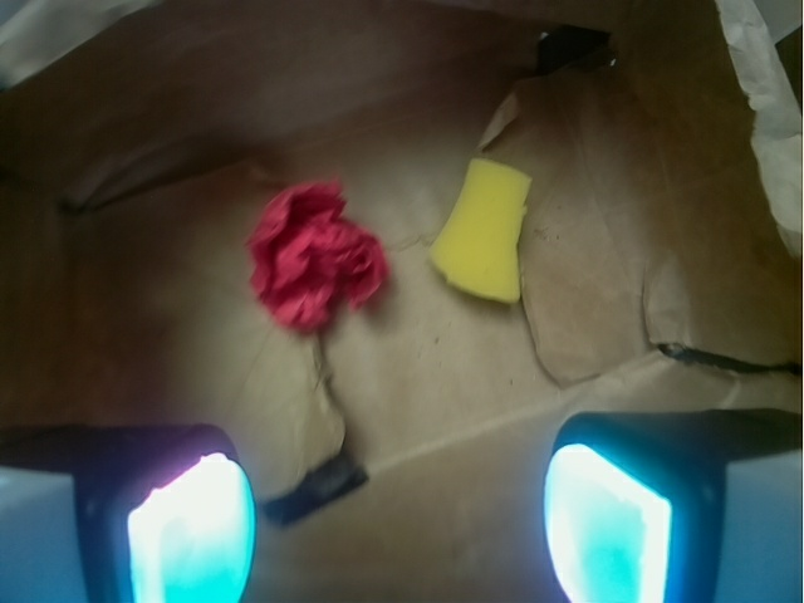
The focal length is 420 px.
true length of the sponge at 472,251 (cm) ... 6
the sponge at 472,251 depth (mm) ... 177
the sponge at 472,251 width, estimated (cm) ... 3
